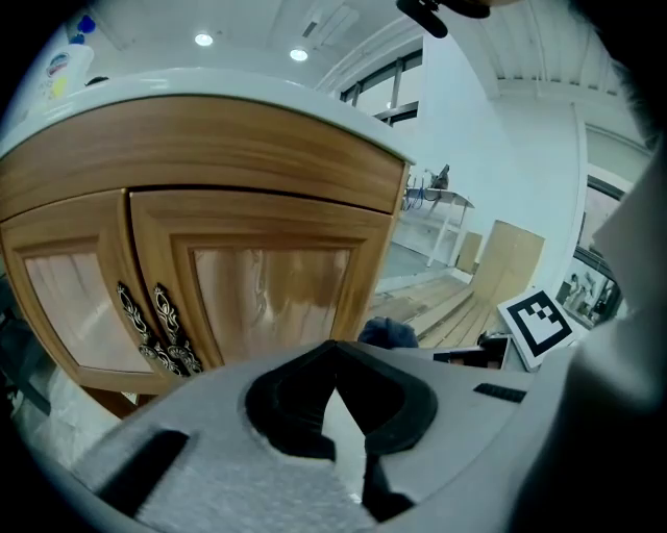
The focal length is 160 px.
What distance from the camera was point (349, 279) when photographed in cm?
21.2

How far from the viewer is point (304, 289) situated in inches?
7.39

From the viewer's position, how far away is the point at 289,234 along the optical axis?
14.4 centimetres

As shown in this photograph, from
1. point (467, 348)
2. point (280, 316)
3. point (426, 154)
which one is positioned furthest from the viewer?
point (426, 154)

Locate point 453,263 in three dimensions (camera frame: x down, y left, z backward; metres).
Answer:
(0.021, -1.529, -1.703)

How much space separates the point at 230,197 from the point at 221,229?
0.027 meters

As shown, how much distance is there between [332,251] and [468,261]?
2193mm

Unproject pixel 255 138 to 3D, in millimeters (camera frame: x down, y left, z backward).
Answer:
(-96, 60, -96)

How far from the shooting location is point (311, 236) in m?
0.157

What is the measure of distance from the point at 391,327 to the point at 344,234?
136 millimetres

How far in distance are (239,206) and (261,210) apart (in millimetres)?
18

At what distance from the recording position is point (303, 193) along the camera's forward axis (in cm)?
13.5

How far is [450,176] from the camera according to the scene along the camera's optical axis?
5.749ft

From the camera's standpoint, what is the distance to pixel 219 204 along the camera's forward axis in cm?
10.3

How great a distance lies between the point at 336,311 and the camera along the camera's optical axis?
0.761ft

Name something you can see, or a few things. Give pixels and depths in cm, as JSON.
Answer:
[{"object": "cabinet doors", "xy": [260, 281], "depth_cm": 15.4}]

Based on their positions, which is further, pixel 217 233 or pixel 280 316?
pixel 280 316

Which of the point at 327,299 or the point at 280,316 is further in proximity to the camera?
the point at 327,299
